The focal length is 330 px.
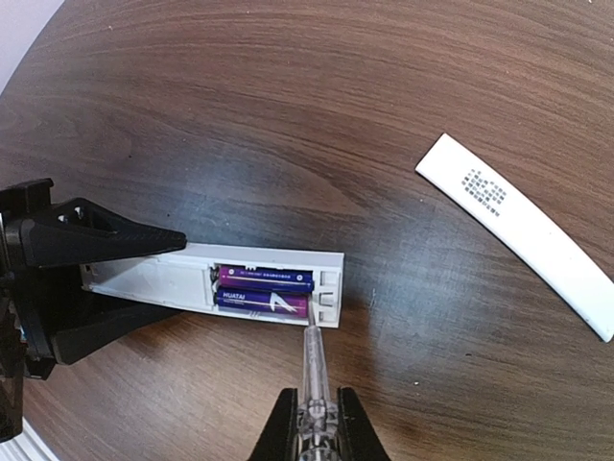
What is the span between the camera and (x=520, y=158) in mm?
158

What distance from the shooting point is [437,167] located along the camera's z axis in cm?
16.1

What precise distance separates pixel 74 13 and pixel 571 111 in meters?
0.623

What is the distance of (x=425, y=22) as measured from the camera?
0.194 m

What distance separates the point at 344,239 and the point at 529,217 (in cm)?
10.0

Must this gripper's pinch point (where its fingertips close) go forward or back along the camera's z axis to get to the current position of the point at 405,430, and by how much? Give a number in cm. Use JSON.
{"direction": "forward", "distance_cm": 4.5}

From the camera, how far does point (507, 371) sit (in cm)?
13.3

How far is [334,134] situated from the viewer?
184 millimetres

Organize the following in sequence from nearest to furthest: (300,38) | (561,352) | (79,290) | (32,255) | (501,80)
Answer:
(32,255) → (561,352) → (79,290) → (501,80) → (300,38)

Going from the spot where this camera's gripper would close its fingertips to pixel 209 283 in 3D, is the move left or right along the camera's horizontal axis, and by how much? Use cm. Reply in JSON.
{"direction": "left", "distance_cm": 4.8}

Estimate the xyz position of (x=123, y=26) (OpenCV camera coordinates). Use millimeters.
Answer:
(-212, -227, 274)

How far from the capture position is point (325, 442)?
0.063m

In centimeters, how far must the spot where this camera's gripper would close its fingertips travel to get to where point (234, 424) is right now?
9.2

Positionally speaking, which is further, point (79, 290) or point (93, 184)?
point (93, 184)

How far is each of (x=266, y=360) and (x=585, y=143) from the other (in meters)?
0.232

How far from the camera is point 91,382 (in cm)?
17.7

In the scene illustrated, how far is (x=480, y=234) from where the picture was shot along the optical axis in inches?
6.04

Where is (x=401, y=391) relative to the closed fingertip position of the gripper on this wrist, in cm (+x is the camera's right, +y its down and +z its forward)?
(4.3, 2.6, 5.1)

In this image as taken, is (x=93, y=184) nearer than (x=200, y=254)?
No

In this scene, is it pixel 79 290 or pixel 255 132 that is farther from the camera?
pixel 255 132

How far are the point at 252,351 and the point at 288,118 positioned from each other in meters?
0.137

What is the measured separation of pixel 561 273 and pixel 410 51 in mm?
165

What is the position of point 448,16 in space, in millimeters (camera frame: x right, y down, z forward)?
(101, -157, 192)

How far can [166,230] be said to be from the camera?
0.155 meters

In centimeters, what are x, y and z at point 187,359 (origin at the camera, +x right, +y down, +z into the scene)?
(-7.1, 7.5, 16.8)

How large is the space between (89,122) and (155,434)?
0.262 m

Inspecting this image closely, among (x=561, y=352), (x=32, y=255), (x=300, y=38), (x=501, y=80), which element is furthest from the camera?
(x=300, y=38)
